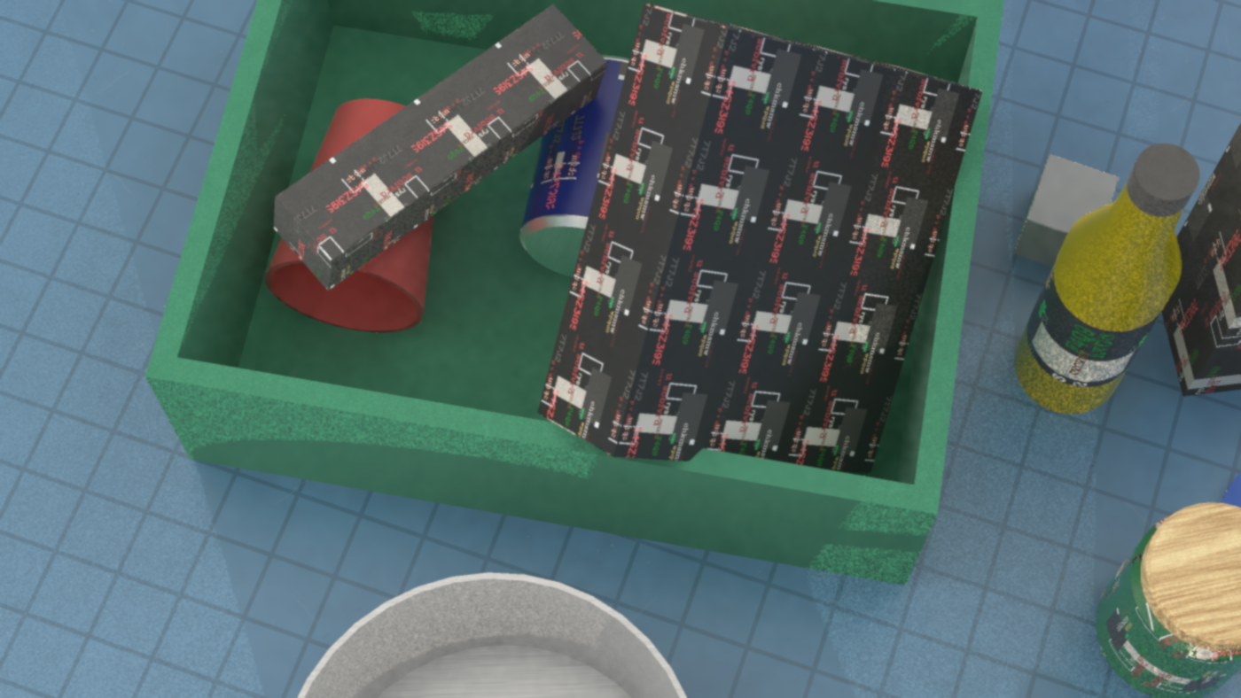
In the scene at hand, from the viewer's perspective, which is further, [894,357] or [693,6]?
[693,6]

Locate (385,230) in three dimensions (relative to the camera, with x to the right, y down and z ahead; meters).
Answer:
(-0.122, -0.061, 1.069)

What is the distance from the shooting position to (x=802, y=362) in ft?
3.431

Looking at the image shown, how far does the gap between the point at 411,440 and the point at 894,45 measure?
1.172 feet

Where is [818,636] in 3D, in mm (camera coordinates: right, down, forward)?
(106, 154, 1107)

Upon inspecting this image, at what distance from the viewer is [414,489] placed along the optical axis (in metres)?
1.122

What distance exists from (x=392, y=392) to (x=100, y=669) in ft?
0.711

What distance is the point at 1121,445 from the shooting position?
3.776 feet

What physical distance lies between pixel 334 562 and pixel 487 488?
0.097 meters

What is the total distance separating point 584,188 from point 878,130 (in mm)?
180

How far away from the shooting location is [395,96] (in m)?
1.235

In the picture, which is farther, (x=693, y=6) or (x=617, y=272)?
(x=693, y=6)

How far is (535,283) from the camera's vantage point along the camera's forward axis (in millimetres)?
1186

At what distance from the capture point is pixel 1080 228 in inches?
40.75

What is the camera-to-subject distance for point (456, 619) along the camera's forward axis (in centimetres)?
105.0

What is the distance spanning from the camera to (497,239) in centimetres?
119.7

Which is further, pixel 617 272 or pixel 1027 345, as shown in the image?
pixel 1027 345
